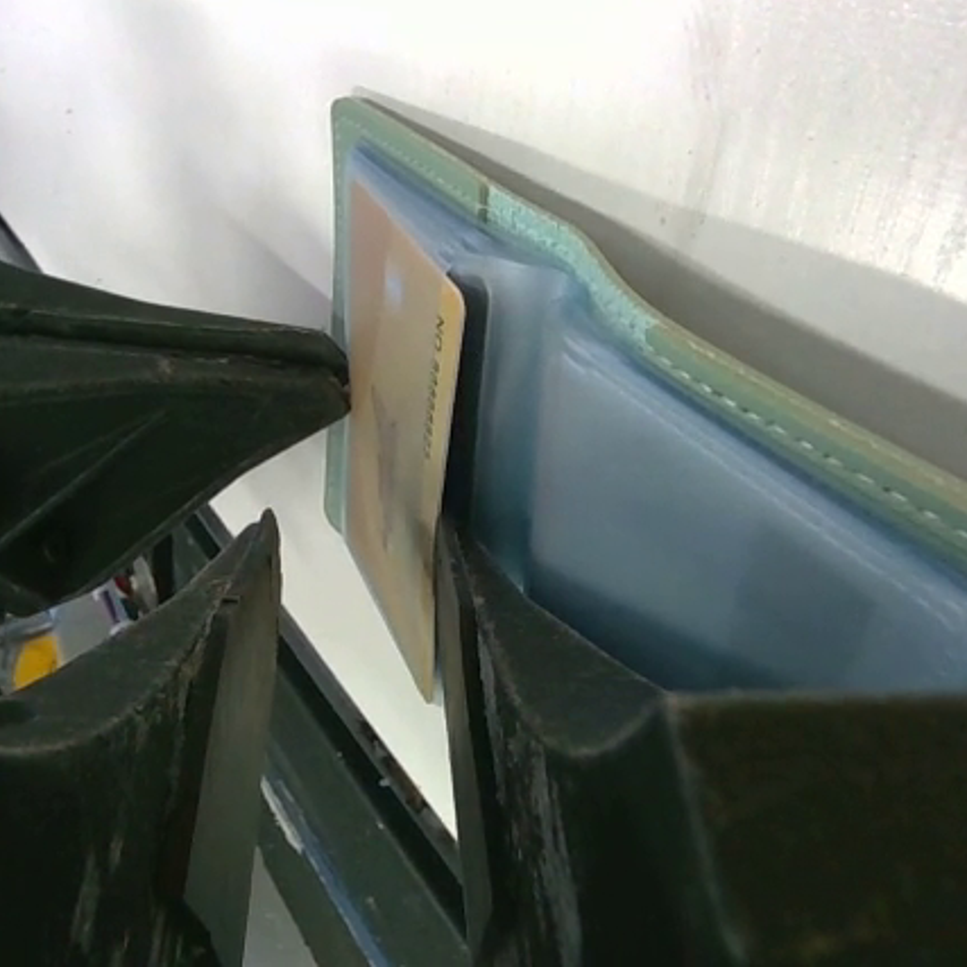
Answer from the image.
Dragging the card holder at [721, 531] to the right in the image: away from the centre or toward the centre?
Away from the centre
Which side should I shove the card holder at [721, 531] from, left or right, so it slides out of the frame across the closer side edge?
Left
